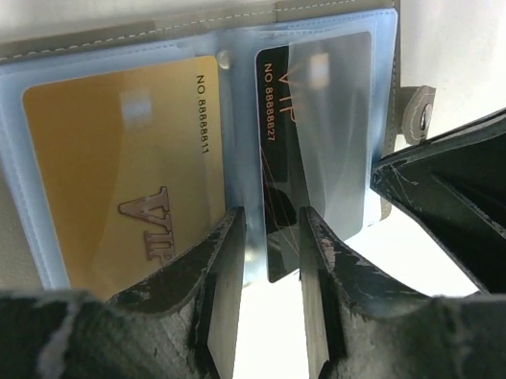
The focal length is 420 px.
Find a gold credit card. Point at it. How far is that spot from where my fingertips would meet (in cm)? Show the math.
Where the fingertips would meet: pixel (270, 216), depth: about 14.9 cm
Gold credit card: pixel (123, 125), depth: about 11.3 cm
Forward = object depth - fingertip depth = 11.3 - 14.9 = -3.6 cm
Right of the fingertips: about -3.9 cm
Down from the fingertips: about -2.9 cm
Straight-line distance = sqrt(forward^2 + right^2 + down^2) = sqrt((-3.6)^2 + (-3.9)^2 + (-2.9)^2) = 6.0 cm
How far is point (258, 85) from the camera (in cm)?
13.3
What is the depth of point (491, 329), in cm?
3.2
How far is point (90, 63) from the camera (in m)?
0.105
